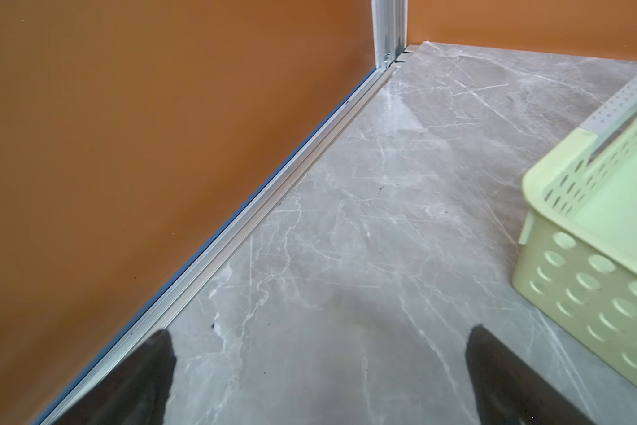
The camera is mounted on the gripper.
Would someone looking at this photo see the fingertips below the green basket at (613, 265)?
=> Yes.
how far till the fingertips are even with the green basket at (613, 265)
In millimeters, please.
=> About 33 mm along the axis.
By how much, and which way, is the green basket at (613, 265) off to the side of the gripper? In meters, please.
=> Just about 0.12 m right.
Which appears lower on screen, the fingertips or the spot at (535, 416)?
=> In the image, the spot at (535, 416) appears lower than the fingertips.
